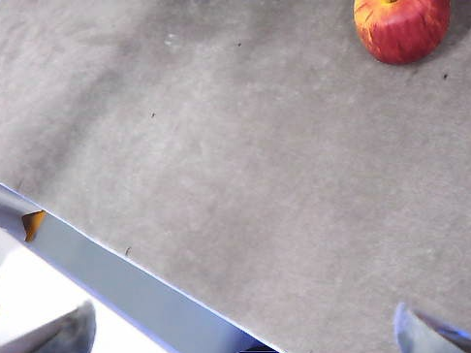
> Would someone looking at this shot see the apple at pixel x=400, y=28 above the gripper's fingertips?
Yes.
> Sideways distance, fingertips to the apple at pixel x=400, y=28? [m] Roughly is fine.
Right: 0.11 m.
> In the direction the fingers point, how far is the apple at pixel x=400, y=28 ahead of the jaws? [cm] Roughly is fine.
About 24 cm.
